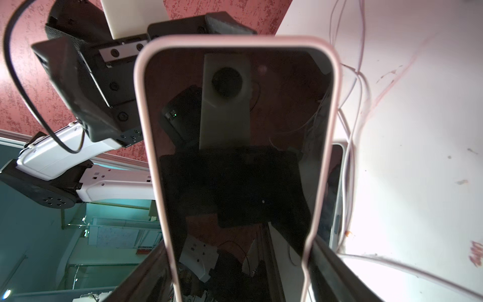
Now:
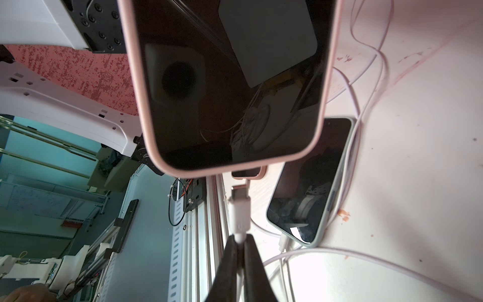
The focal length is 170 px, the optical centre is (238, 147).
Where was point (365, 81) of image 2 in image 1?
[351, 103]
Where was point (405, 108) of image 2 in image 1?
[388, 128]
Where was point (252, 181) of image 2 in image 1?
hidden
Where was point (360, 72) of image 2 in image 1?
[346, 94]
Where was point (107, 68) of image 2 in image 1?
hidden
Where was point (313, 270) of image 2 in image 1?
hidden
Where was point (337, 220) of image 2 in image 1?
[346, 240]
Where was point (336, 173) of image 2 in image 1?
[337, 199]
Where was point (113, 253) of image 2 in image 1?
hidden
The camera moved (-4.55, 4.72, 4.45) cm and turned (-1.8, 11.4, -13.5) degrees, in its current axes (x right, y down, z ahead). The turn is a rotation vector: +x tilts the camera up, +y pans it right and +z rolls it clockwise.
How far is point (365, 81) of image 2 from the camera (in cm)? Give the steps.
In image 1: (351, 103)
Lens distortion: small
Corrected for the turn = (351, 103) rotated by (1.8, -11.4, 13.5) degrees = (315, 123)
Disparity in x = 315 - 365 = -50 px
Pixels from centre = 315 - 238 = 77 px
Depth = (focal length × move right - pixels from centre × move ahead) / disparity = (170 × (-4.55) - 77 × 4.45) / (-50) = (-773.5 - 342.65) / (-50) = -1116.15 / (-50) = 22.3 cm
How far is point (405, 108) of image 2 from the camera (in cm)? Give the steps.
In image 1: (388, 128)
Lens distortion: small
Corrected for the turn = (388, 128) rotated by (1.8, -11.4, 13.5) degrees = (337, 153)
Disparity in x = 337 - 405 = -68 px
Pixels from centre = 337 - 238 = 99 px
Depth = (focal length × move right - pixels from centre × move ahead) / disparity = (170 × (-4.55) - 99 × 4.45) / (-68) = (-773.5 - 440.55) / (-68) = -1214.05 / (-68) = 17.9 cm
